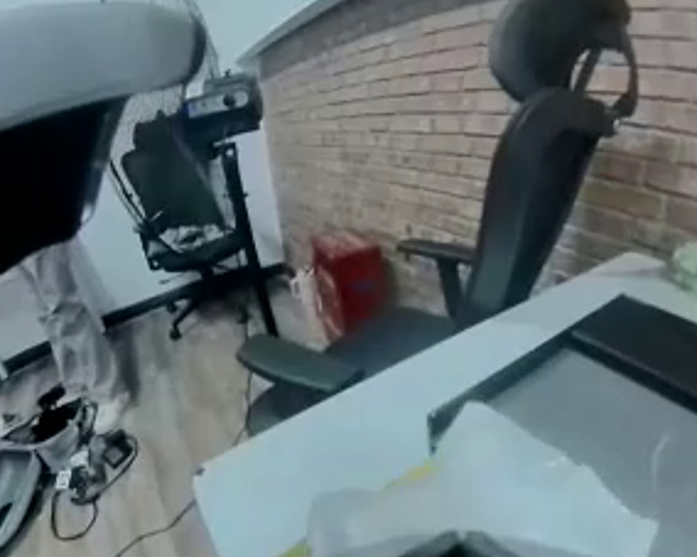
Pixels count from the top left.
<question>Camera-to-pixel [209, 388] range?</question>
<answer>1630 millimeters</answer>
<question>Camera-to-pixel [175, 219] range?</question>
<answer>2132 millimeters</answer>
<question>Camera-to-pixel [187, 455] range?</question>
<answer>1300 millimeters</answer>
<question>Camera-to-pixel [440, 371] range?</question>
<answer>354 millimeters</answer>
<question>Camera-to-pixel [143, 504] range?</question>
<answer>1128 millimeters</answer>
